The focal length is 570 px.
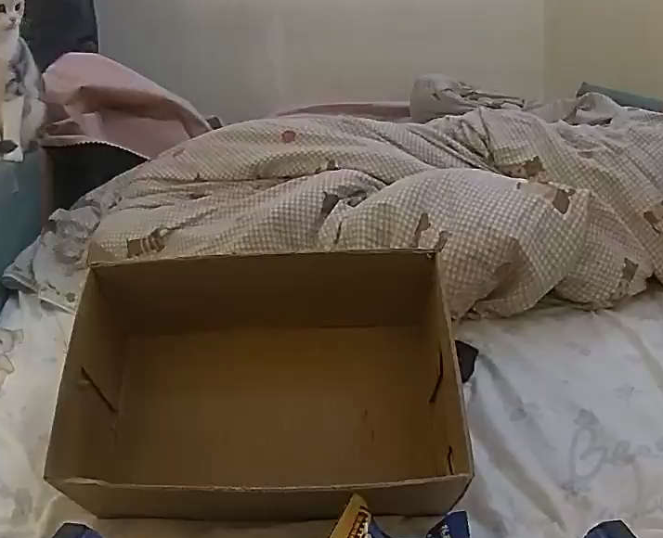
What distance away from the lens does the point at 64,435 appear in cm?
35.8

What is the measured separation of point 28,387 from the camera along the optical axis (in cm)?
57.0

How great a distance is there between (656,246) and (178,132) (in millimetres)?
1030

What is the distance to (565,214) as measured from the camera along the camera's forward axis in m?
0.612

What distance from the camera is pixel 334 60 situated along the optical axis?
1780 millimetres

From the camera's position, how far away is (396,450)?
434 millimetres

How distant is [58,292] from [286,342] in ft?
1.386

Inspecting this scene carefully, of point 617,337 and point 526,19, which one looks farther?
point 526,19

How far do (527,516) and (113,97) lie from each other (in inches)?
44.23

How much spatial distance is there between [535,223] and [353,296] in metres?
0.258

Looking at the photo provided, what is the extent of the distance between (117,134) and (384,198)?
27.94 inches

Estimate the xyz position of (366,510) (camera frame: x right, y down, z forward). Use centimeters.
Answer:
(2.2, 15.0, 33.3)

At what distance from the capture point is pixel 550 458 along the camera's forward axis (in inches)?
16.54

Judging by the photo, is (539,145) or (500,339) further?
(539,145)

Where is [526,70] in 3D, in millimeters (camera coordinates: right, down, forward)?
(670, -724, 1860)

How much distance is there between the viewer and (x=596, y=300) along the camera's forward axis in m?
0.652

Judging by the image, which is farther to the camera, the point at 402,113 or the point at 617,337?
the point at 402,113

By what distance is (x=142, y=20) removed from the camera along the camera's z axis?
165.1 cm

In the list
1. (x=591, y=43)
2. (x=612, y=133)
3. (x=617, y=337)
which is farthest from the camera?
(x=591, y=43)

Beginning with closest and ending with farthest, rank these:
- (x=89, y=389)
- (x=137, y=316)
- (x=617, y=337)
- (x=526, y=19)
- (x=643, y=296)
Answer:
(x=89, y=389)
(x=137, y=316)
(x=617, y=337)
(x=643, y=296)
(x=526, y=19)

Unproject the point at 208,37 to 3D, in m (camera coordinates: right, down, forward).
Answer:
(-0.389, -0.752, 1.704)

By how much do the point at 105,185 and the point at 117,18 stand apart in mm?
913

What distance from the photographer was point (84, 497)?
0.350 metres
